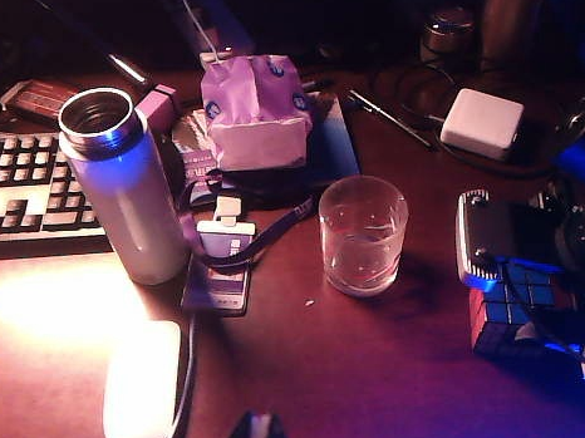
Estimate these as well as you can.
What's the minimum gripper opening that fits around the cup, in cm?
7.4
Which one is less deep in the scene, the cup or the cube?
cube
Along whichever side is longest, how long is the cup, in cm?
11.7
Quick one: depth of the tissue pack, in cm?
58.6
